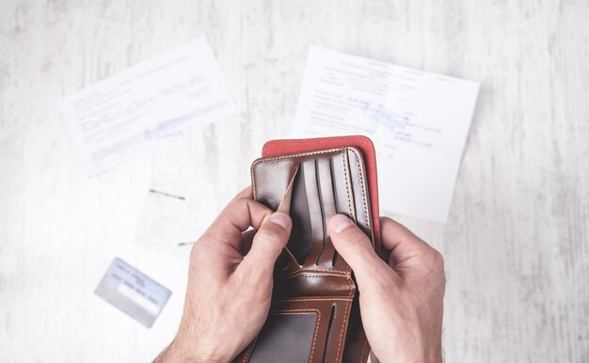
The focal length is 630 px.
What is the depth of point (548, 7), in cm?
80.2
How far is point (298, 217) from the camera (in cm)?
63.8
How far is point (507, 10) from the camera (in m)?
0.803
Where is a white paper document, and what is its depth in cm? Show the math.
Pixel: (393, 124)
Edge pixels: (309, 58), (457, 173)
Size in pixels = sqrt((457 - 309)**2 + (173 - 58)**2) = 187 px
Real size ~ 24.0 cm
Distance from the camera = focal length * real size / size in pixels = 630 * 24.0 / 187 = 80.9 cm
